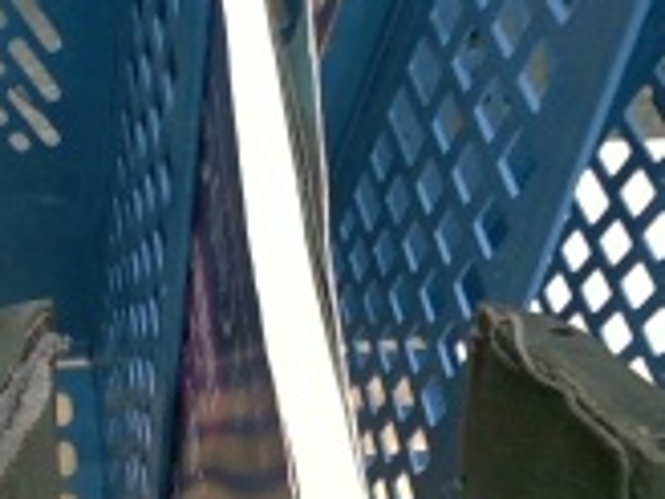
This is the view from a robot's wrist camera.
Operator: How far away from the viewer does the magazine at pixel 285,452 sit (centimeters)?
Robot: I'd estimate 9.5 cm.
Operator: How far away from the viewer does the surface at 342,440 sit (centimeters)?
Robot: I'd estimate 9.5 cm.
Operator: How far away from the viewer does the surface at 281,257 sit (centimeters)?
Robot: I'd estimate 11.0 cm.
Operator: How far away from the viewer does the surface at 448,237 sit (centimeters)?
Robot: I'd estimate 25.4 cm.
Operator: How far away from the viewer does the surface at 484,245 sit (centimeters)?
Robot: I'd estimate 23.4 cm.
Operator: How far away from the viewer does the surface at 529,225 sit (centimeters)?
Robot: I'd estimate 21.4 cm.
